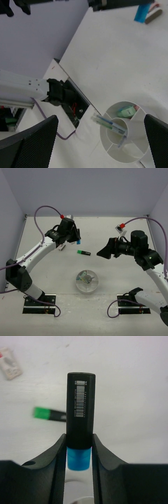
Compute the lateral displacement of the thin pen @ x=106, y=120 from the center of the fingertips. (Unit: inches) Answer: 0.4 inches to the right
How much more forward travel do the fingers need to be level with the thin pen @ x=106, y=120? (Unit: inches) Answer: Around 3.9 inches
